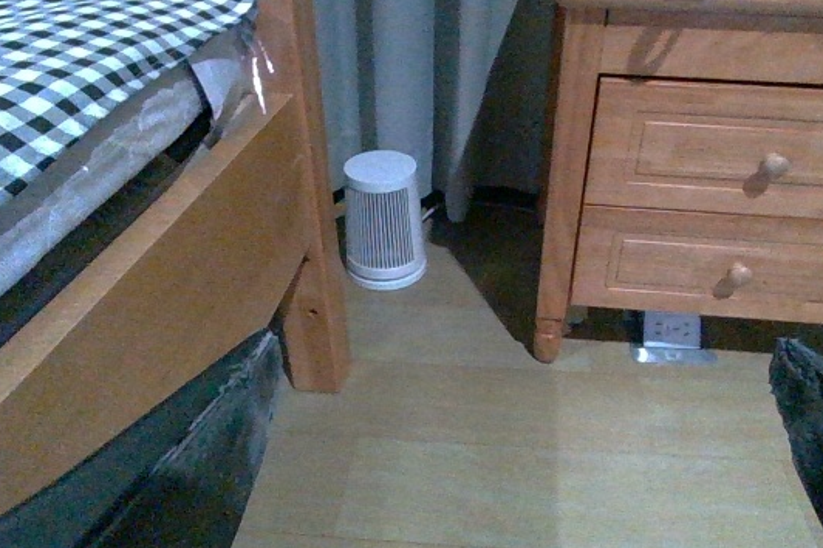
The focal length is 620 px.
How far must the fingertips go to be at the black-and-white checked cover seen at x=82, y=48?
My estimate: 350 mm.
